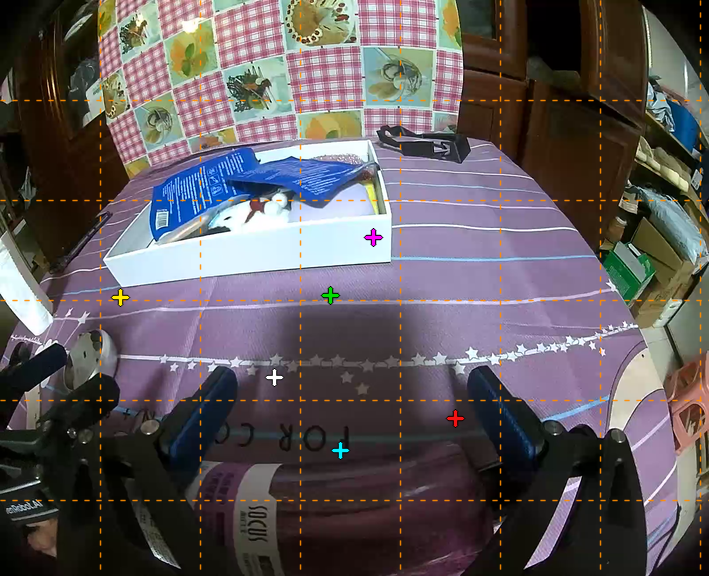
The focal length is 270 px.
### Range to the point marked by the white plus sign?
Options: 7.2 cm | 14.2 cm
14.2 cm

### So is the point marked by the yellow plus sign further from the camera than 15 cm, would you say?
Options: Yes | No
Yes

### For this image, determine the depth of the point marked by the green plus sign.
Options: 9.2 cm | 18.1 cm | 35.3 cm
18.1 cm

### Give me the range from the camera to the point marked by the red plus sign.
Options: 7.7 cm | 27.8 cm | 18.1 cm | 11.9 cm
11.9 cm

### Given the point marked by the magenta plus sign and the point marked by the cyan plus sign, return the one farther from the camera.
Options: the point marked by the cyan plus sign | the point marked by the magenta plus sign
the point marked by the magenta plus sign

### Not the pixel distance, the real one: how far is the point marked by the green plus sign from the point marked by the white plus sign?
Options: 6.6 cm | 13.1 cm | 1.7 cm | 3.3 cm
6.6 cm

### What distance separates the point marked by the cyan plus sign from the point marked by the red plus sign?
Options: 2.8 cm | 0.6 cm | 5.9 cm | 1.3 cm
5.9 cm

